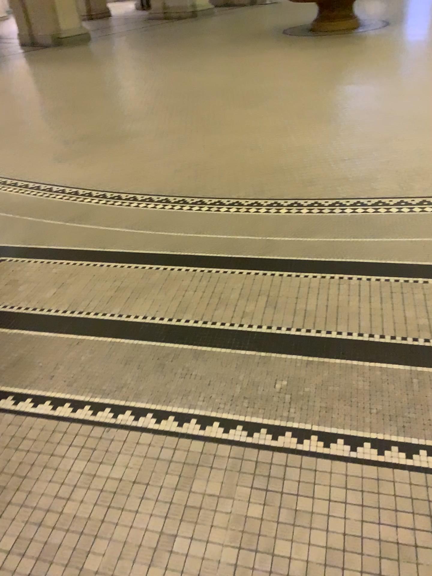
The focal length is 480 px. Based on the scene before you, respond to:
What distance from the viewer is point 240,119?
182 inches

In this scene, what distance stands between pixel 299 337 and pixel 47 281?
53.5 inches

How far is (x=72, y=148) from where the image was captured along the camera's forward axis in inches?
172

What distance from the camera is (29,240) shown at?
2.92m

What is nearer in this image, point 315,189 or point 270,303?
point 270,303

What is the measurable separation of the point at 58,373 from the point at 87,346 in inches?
6.9

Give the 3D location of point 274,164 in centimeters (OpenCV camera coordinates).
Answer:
(44, -87, 355)

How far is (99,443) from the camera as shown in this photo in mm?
1577

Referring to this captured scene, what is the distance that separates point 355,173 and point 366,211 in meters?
0.58

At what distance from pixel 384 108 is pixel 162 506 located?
423 centimetres

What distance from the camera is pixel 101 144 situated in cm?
439

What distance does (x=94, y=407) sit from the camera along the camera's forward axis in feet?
5.61

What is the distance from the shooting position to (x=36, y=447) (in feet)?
5.21

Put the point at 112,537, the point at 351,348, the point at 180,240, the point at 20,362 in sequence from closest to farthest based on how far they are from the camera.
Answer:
the point at 112,537
the point at 351,348
the point at 20,362
the point at 180,240

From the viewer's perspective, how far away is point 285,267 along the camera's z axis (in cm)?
236

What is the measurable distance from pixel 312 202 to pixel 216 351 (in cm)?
143

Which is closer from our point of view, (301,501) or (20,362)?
(301,501)

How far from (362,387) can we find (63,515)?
105 cm

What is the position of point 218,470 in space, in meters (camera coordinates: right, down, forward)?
(0.01, 0.57, 1.45)

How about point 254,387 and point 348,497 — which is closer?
point 348,497

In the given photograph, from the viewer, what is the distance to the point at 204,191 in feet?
10.7

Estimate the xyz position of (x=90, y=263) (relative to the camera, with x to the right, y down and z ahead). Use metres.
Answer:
(-0.68, -0.10, 2.60)

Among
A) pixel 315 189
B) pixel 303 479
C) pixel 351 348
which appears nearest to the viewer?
pixel 303 479
